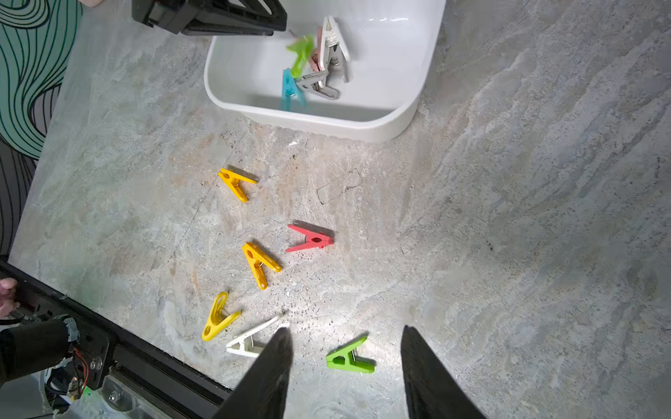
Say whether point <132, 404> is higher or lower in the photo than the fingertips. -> Point <132, 404> is lower in the photo.
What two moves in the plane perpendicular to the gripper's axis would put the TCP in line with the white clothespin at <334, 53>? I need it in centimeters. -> It's 1.1 centimeters to the left and 11.6 centimeters up.
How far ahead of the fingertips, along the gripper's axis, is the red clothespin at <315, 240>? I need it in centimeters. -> The red clothespin at <315, 240>: 15.5 centimeters.
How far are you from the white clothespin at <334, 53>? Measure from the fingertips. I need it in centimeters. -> Around 29.1 centimeters to the white clothespin at <334, 53>.
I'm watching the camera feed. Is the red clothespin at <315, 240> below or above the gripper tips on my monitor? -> The red clothespin at <315, 240> appears above the gripper tips in the photo.
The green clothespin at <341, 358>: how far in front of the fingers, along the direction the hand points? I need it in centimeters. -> Roughly 8.9 centimeters.
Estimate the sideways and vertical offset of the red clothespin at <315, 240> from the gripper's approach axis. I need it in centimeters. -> To center the red clothespin at <315, 240> on the tool axis, the gripper moves 2.9 centimeters to the left and 5.9 centimeters down.
